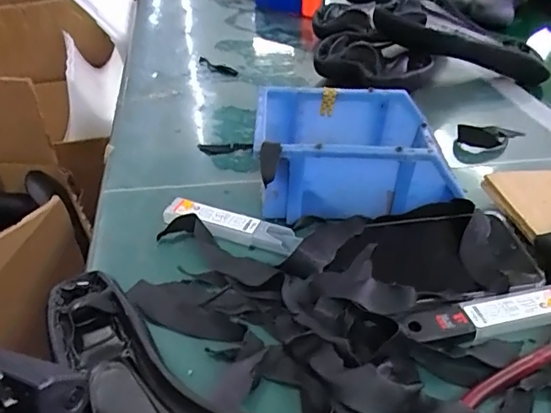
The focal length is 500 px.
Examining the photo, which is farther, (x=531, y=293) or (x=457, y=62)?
(x=457, y=62)

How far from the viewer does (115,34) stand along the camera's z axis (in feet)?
2.746

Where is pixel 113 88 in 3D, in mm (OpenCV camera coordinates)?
(-347, -252, 1074)

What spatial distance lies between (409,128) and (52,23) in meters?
0.877

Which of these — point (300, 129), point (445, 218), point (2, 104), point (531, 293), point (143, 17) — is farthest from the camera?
point (143, 17)

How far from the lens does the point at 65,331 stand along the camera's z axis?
0.293 m

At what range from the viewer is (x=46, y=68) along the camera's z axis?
1070mm

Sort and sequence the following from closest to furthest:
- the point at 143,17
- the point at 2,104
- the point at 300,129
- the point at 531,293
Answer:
1. the point at 531,293
2. the point at 300,129
3. the point at 2,104
4. the point at 143,17

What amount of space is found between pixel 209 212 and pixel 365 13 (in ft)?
1.697

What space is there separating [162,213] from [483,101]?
0.467 m

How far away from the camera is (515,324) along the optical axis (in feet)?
1.124

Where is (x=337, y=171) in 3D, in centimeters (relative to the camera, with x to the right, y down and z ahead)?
(5.0, -2.8, 40.4)

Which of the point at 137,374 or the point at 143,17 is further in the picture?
the point at 143,17

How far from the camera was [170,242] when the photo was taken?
0.408m

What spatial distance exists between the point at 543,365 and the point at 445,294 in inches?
2.88

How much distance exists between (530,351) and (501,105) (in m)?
0.438

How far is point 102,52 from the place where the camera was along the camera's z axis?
108.0 cm

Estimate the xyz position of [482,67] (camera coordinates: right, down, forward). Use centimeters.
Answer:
(28.9, -19.4, 70.1)

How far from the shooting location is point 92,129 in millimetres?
900

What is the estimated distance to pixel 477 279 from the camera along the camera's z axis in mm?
367

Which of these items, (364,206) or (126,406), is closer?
(126,406)

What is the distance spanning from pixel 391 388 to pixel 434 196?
0.619ft

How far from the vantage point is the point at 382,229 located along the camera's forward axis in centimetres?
40.6
